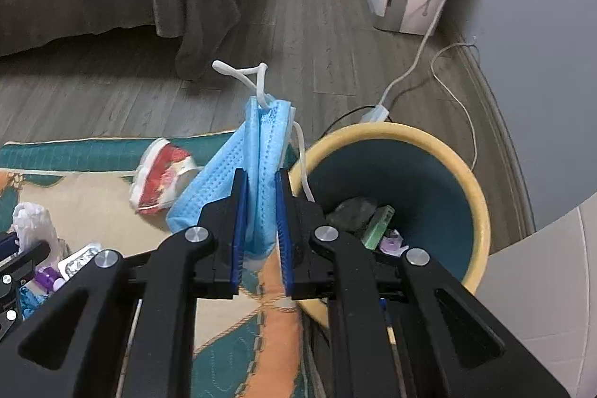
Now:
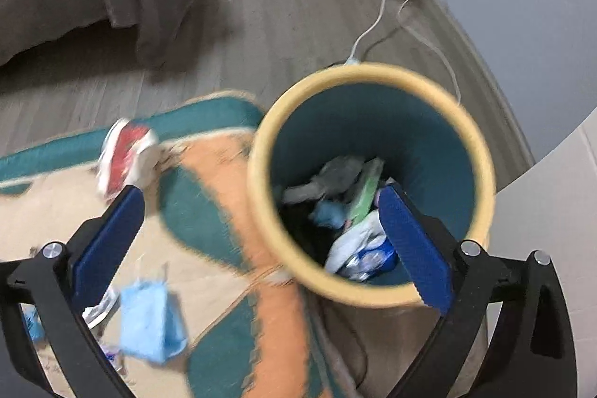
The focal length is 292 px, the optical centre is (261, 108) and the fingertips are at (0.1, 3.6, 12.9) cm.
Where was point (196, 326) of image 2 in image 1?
[204, 335]
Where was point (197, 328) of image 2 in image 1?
[205, 337]
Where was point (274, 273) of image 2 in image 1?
[283, 299]
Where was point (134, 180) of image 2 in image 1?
[171, 199]
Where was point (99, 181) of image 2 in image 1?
[133, 192]
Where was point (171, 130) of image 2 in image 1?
[210, 157]
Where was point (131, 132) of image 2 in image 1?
[172, 153]
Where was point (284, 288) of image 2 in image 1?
[289, 314]
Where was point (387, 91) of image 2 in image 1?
[410, 150]
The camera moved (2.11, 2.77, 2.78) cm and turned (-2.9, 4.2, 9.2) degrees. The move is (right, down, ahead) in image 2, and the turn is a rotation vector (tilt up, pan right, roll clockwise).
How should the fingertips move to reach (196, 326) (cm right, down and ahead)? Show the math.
In image 1: (204, 335)
Lens distortion: too large to triangulate
Depth by eye ≈ 20.4 cm
Right of the camera ≈ -5.8 cm
Down from the camera ≈ 19.6 cm
Offset = (right, down, depth) − fingertips = (-5.8, 19.6, 20.4) − (0.1, 3.6, 12.9) = (-5.9, 16.0, 7.5) cm
Is that point where the fingertips would close? no
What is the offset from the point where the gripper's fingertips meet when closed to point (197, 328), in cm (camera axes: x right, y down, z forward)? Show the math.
In image 1: (205, 337)
Lens distortion: too large to triangulate
Depth by eye ≈ 20.3 cm
Right of the camera ≈ -5.7 cm
Down from the camera ≈ 19.7 cm
Offset = (right, down, depth) − fingertips = (-5.7, 19.7, 20.3) − (0.1, 3.6, 12.9) = (-5.8, 16.1, 7.4) cm
Is that point where the fingertips would close? no
